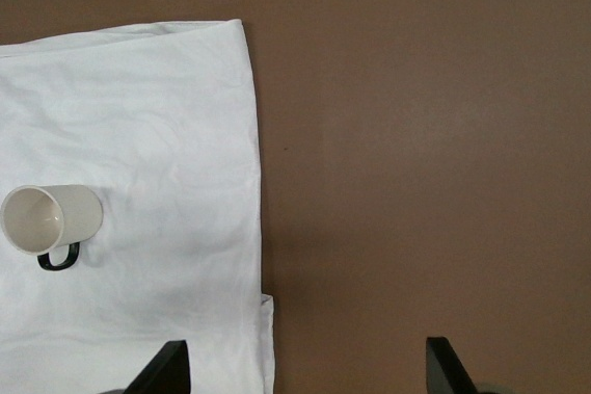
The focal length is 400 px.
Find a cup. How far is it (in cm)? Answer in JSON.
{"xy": [45, 218], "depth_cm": 60.2}
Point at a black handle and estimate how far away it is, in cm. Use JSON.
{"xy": [45, 262], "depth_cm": 59.1}
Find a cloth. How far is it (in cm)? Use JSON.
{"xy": [137, 113], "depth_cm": 60.5}
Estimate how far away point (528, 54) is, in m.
0.56
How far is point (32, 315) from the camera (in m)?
0.63
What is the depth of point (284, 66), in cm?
59.3
